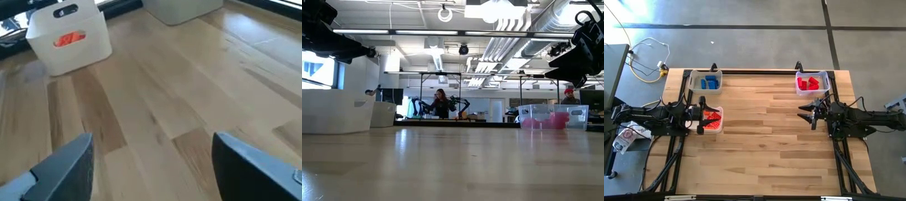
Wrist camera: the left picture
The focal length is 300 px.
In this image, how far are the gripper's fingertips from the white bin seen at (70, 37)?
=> 16 in
